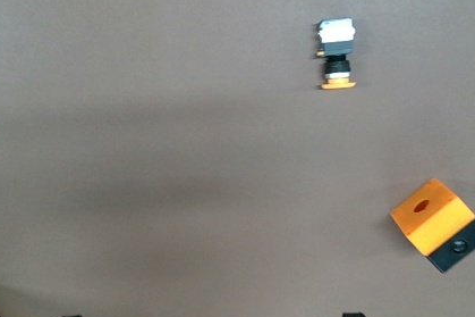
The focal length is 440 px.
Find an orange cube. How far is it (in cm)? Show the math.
Pixel: (439, 222)
Edges: (413, 193), (464, 255)
Size in the image = sqrt((464 - 413)**2 + (255 - 193)**2) = 80 px
True size ~ 9.0 cm
Distance from the camera = focal length * true size / size in the image = 440 * 9.0 / 80 = 49.5 cm
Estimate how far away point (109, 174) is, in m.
0.574
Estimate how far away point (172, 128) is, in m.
0.552
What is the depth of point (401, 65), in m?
0.514
